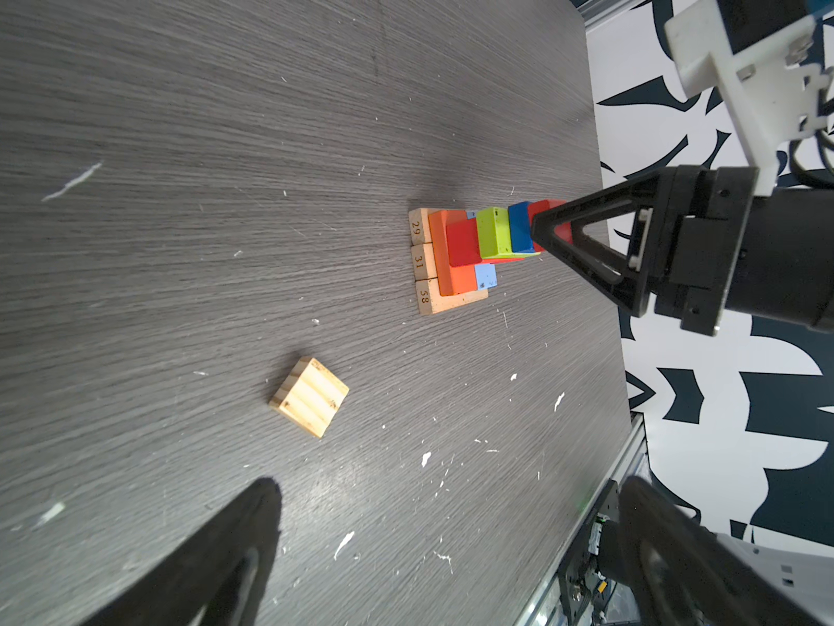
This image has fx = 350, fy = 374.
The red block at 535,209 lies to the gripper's right.
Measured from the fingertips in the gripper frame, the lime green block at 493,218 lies 0.034 m to the right, 0.030 m up and 0.160 m forward.
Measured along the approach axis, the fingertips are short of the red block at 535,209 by 0.159 m.
